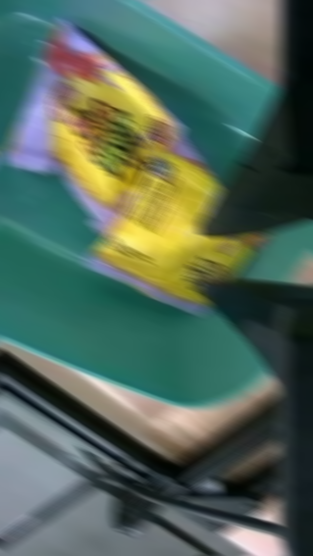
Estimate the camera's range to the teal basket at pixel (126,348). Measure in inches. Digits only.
6.6
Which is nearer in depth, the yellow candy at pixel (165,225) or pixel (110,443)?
yellow candy at pixel (165,225)
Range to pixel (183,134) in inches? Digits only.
6.9
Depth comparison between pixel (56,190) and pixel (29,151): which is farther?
pixel (56,190)
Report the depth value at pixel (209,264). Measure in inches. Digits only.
7.4
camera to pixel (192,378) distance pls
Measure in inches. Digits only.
6.5
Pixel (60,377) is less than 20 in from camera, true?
Yes.
